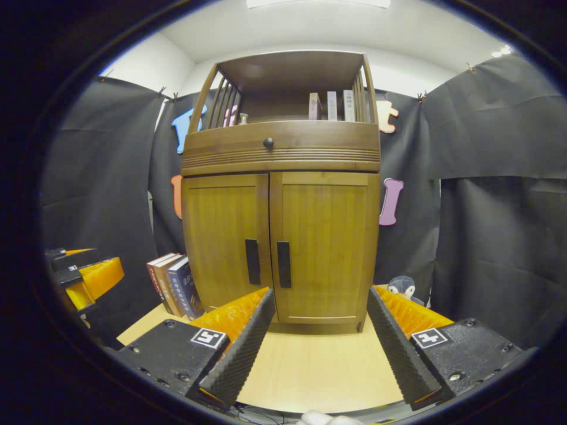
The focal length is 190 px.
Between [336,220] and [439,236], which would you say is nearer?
[336,220]

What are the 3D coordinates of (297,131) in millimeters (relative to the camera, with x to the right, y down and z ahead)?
(29, -239, 450)

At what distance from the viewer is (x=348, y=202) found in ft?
1.454

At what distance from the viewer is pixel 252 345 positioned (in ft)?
0.285

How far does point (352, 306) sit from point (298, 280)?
7.65 inches

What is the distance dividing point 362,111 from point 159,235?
1331mm

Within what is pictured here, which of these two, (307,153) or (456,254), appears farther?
(456,254)

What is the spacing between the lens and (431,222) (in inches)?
35.73

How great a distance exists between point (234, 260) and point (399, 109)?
1.368m

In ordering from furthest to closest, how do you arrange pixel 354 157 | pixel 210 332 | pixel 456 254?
pixel 456 254, pixel 354 157, pixel 210 332

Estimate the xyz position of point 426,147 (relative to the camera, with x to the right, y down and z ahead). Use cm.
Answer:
(89.2, -50.0, 89.2)

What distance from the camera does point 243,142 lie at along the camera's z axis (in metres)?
0.472

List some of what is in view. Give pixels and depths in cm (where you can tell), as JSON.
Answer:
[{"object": "handle", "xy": [283, 264], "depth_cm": 47.0}, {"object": "shoe cabinet", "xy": [280, 236], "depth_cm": 48.4}, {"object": "table", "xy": [319, 372]}]

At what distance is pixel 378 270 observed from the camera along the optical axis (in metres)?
1.035

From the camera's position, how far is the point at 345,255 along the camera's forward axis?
0.460 metres

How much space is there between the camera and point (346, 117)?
25.37 inches

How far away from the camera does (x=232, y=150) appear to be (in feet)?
1.568

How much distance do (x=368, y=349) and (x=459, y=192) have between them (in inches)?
36.51
